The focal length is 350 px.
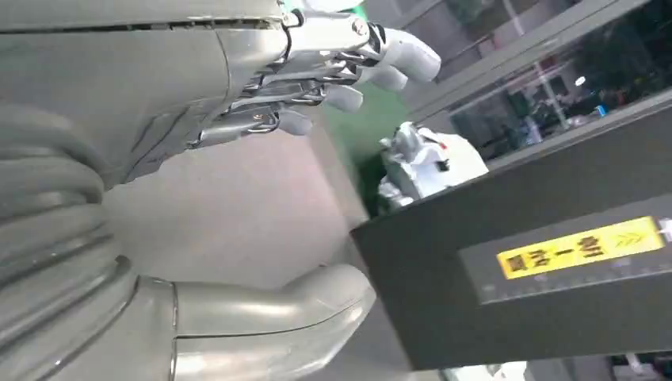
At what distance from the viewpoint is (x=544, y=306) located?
10.98 inches

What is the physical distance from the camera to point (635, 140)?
0.227m

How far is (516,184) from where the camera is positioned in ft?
0.893

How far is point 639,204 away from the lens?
233mm

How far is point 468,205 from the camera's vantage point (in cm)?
29.5

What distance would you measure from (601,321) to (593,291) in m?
0.025

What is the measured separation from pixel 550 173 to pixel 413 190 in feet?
0.739

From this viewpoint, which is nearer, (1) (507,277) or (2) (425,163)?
(1) (507,277)

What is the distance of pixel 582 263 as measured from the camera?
0.259 meters

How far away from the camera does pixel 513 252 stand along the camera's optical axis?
0.283m

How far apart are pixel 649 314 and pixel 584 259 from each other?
0.175ft

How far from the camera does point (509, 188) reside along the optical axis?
0.904 feet

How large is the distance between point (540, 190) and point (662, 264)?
0.088 meters

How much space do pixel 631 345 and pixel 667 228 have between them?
0.307ft

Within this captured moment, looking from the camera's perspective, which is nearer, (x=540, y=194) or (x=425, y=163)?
(x=540, y=194)

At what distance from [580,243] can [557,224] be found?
2.0cm

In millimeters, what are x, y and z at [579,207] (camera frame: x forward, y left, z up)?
(252, -181, -11)

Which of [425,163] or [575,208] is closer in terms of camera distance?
[575,208]

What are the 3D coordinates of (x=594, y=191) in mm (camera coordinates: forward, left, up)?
(245, -187, 1)

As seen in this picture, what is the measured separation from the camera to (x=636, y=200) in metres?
0.233

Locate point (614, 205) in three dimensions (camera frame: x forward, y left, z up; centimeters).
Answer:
(24.0, -19.7, -0.9)
